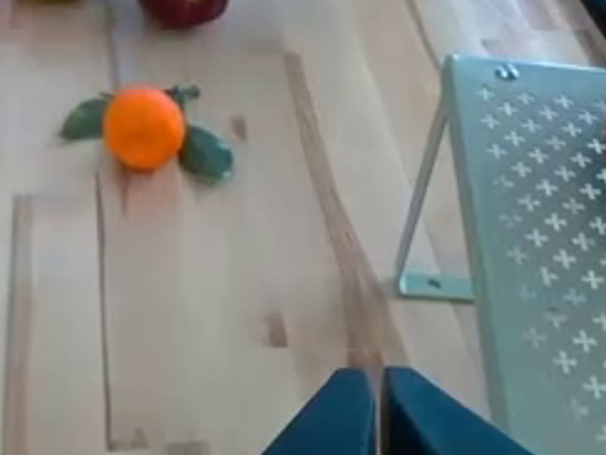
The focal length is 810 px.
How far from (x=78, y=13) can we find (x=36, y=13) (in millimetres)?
27

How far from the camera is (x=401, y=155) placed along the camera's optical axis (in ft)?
1.58

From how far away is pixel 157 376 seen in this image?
368 millimetres

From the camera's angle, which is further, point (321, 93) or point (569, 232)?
point (321, 93)

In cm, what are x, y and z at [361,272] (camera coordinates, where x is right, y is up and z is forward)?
(3.0, -2.3, 42.1)

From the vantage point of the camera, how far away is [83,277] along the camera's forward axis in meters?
0.40

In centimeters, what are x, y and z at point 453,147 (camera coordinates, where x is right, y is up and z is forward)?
(5.5, 2.9, 30.1)

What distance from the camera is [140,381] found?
0.37m

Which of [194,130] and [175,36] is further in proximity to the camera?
[175,36]

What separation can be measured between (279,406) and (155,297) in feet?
0.28

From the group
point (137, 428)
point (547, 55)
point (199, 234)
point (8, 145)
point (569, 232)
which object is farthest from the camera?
point (547, 55)

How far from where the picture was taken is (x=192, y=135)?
0.47 meters

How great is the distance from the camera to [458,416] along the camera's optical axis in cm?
8.7

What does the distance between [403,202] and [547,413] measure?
24.4 cm

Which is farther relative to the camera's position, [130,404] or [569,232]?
[130,404]

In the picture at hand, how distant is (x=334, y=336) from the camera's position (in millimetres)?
392

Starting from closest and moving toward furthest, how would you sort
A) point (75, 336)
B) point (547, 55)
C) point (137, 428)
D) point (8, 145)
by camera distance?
point (137, 428), point (75, 336), point (8, 145), point (547, 55)

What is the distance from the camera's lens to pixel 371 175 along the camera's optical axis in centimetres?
46.7

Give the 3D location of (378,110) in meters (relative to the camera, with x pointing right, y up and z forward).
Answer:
(0.047, 0.072, 0.506)

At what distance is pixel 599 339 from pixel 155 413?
0.652 ft

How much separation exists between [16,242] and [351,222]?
0.572ft

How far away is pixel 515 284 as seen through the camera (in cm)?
25.2

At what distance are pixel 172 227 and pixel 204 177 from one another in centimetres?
4.0
